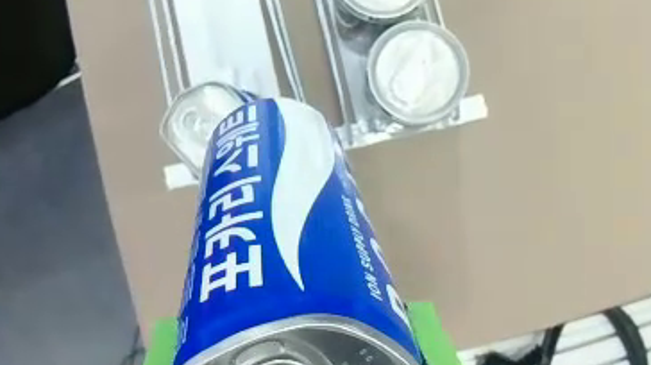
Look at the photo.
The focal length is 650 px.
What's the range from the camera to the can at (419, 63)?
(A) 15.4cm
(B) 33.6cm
(B) 33.6cm
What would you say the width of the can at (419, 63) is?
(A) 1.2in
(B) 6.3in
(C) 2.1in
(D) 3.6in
(C) 2.1in
